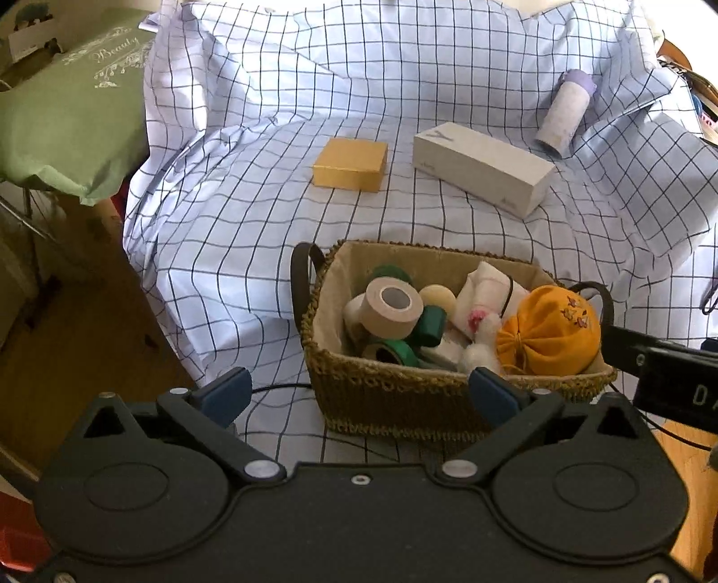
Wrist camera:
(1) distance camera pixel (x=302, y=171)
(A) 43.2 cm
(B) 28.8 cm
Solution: (A) 43.2 cm
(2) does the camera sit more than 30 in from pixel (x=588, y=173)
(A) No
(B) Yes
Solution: (A) No
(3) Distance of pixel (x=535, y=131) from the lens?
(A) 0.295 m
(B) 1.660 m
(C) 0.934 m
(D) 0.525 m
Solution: (D) 0.525 m
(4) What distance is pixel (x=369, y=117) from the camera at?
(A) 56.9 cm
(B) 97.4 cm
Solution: (A) 56.9 cm
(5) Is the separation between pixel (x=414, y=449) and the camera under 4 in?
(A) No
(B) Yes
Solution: (A) No
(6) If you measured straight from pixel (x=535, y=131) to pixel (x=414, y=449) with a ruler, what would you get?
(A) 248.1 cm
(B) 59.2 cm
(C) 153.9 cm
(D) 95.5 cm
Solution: (B) 59.2 cm
